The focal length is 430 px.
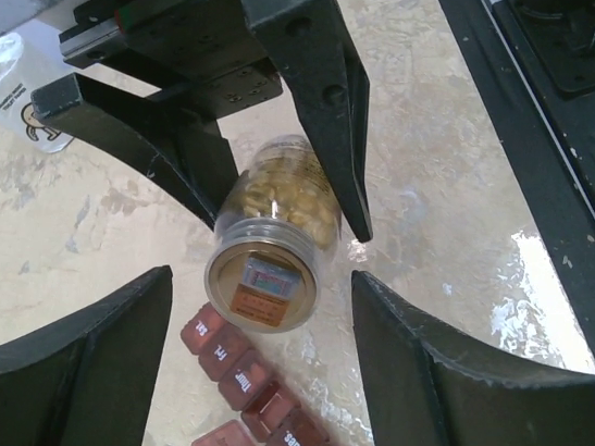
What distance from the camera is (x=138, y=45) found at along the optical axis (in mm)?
127

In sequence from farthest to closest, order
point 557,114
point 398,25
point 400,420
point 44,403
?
point 398,25 → point 557,114 → point 400,420 → point 44,403

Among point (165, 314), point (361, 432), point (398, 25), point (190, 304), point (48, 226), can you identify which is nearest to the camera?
point (165, 314)

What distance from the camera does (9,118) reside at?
0.50 metres

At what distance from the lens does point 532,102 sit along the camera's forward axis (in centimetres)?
34.9

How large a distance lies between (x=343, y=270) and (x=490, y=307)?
11.0 cm

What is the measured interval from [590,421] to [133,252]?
442 mm

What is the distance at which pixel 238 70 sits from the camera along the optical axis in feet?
0.54

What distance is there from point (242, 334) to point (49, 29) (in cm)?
61.3

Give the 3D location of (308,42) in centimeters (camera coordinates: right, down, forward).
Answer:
(0.3, -5.2, 12.2)

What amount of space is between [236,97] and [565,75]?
0.937 feet

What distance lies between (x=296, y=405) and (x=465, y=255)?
0.535 ft

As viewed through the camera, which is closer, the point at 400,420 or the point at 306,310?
the point at 400,420

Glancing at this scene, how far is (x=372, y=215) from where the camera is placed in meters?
0.36

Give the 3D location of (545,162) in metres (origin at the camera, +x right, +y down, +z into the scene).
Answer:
(0.188, -0.046, 0.325)

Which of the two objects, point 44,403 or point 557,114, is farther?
point 557,114

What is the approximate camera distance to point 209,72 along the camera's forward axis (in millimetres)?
159

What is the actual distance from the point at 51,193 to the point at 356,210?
1.601 feet

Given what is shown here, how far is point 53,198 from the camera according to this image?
0.52m

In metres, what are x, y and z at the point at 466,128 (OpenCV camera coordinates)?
(0.142, -0.080, 0.360)

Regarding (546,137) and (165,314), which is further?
(546,137)

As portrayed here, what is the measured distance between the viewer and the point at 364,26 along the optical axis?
45.2cm

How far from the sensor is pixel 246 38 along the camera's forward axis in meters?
0.14
